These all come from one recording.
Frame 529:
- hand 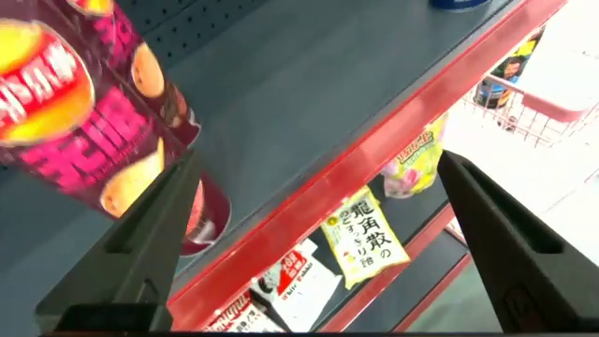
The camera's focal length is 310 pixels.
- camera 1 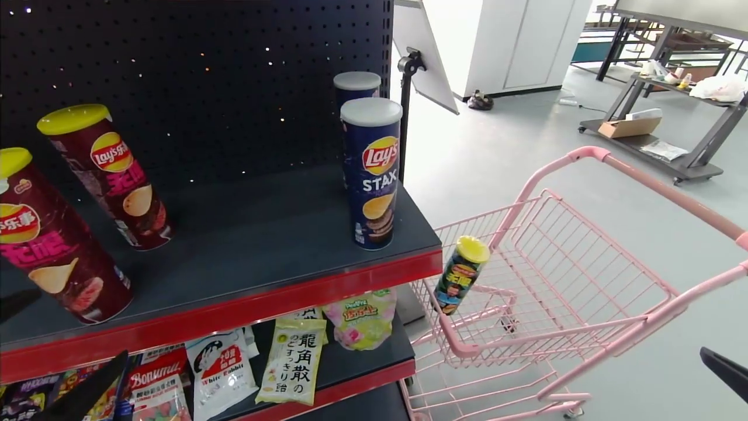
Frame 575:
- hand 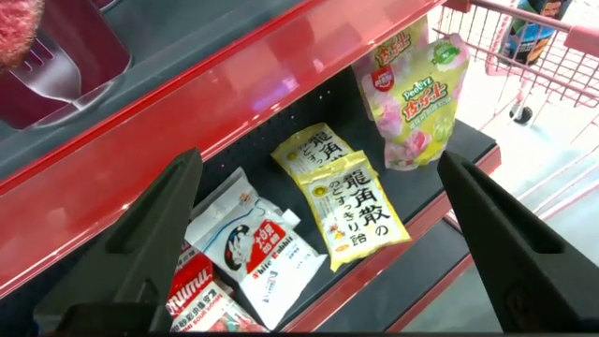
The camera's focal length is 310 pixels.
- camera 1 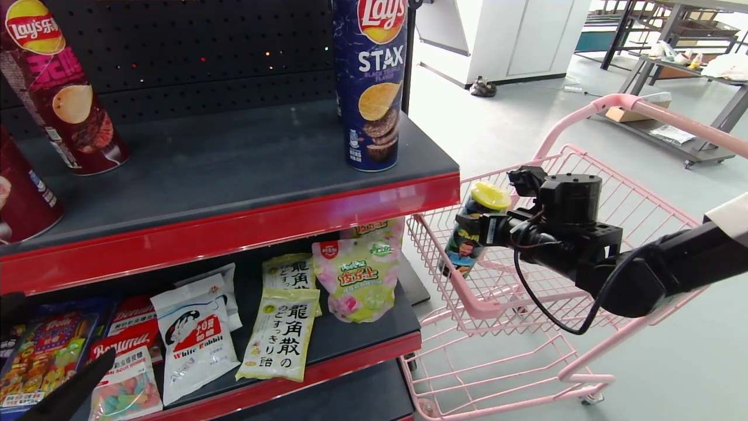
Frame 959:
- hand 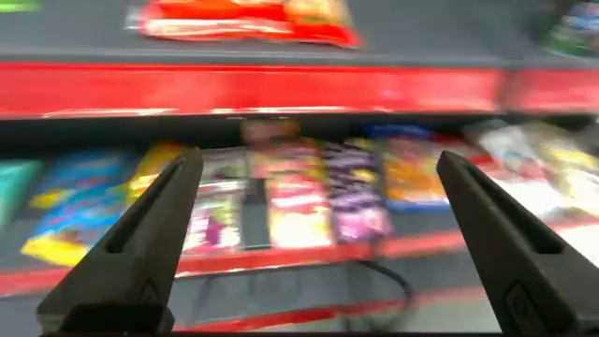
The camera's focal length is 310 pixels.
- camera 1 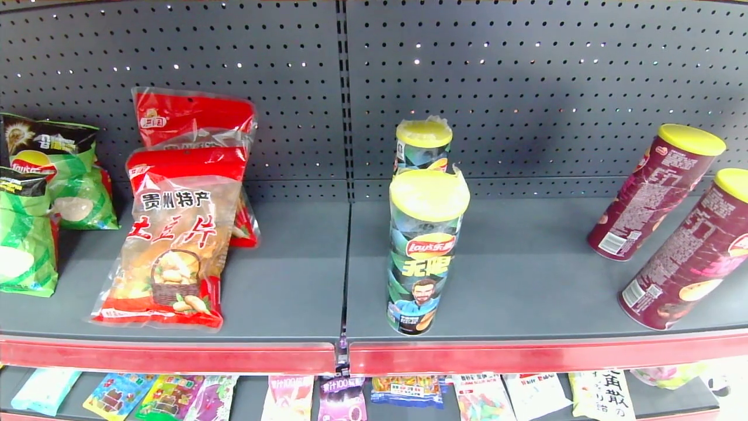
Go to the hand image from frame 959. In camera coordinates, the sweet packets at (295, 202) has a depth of 619 millimetres.
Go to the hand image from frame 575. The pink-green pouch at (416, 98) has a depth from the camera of 475 millimetres.
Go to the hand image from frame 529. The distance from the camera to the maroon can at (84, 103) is 141 millimetres.
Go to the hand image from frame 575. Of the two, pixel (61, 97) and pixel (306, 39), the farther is pixel (306, 39).
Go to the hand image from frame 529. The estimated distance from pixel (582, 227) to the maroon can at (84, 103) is 1407 millimetres.
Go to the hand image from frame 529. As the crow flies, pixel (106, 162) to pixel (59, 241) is 217 millimetres.
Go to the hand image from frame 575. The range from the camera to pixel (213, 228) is 525 millimetres.
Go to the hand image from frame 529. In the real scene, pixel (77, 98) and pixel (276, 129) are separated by 176 millimetres, point to point.
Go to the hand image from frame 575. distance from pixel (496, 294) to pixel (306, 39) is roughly 138 millimetres
